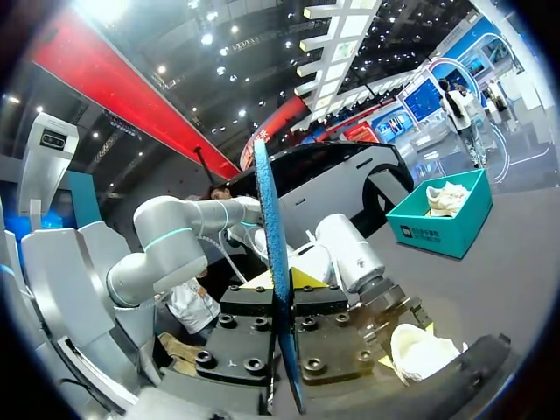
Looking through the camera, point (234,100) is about 5.2 metres away.
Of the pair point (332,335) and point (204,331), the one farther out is point (204,331).
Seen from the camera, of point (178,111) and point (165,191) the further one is point (165,191).
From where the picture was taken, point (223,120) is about 5.8 metres away.
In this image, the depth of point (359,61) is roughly 5.2 metres.
